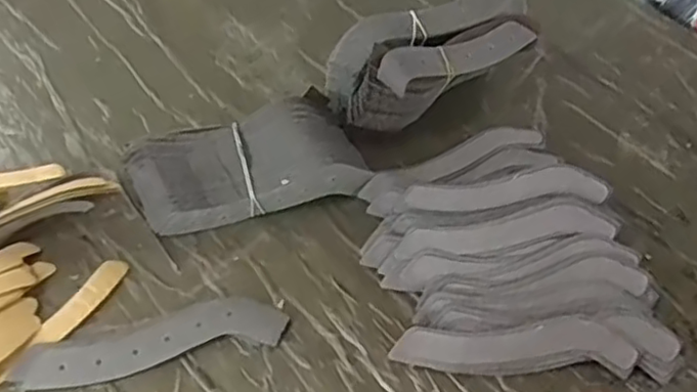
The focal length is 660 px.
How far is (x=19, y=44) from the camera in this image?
0.62 meters

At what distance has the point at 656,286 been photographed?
1.547ft

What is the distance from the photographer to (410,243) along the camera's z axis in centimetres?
47.4

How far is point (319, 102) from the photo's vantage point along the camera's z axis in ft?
1.82

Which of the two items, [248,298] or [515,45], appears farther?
[515,45]

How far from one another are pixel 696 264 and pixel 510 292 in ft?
0.51

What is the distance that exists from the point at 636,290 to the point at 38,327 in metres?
0.41

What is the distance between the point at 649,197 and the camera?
534mm

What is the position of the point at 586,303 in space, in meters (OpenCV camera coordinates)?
(0.166, 0.075, 0.453)

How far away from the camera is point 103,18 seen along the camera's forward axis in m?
0.65

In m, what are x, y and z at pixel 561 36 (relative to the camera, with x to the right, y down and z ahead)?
(0.215, -0.161, 0.667)

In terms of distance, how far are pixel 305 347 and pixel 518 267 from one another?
161 mm

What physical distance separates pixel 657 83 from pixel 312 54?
32.6cm

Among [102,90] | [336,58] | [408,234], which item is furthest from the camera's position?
[102,90]

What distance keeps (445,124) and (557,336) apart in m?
0.22

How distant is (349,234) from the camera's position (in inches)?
19.86

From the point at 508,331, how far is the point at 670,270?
152 millimetres

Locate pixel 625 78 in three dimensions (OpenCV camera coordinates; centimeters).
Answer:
(26.1, -11.0, 61.7)

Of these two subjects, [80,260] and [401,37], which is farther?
[401,37]

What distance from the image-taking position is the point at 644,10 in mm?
691

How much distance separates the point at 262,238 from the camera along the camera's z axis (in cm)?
49.8

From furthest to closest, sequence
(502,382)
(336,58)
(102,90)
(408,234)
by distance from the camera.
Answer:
(102,90), (336,58), (408,234), (502,382)
